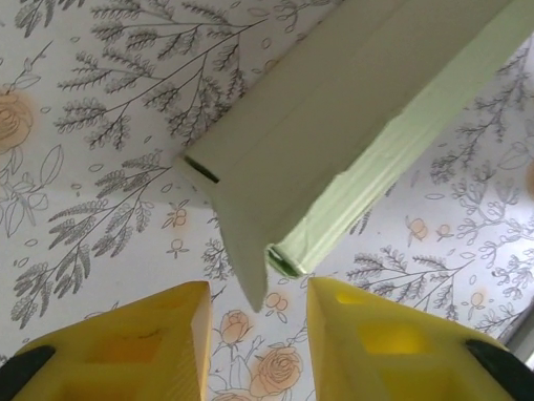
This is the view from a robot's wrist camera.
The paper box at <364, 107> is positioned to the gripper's right.
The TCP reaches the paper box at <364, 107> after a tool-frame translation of 3.3 cm to the right, 2.7 cm up and 5.3 cm forward.
